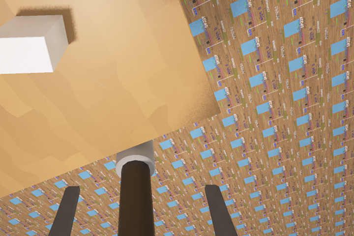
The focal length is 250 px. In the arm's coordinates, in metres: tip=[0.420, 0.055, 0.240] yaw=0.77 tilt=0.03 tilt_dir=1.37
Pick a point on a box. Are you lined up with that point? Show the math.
Box: pixel (28, 44)
Where the gripper would land: (135, 20)
Error right in the picture ≈ -0.129 m
Error up in the picture ≈ -0.001 m
Picture right, in the arm's axes = (cos(yaw), sin(yaw)) = (cos(0.77), sin(0.77)) = (0.718, 0.696)
Picture up, in the arm's axes = (-sin(yaw), cos(yaw)) = (-0.696, 0.718)
Move = error right × picture right + error up × picture up = -0.129 × (0.718, 0.696) + (-0.001) × (-0.696, 0.718) = (-0.092, -0.091) m
Goal = tip + move = (0.420, 0.055) + (-0.092, -0.091) = (0.328, -0.036) m
Length of the move = √((-0.092)² + (-0.091)²) = 0.129 m
Lined up (within 0.02 m)? 0.129 ≥ 0.02, so no
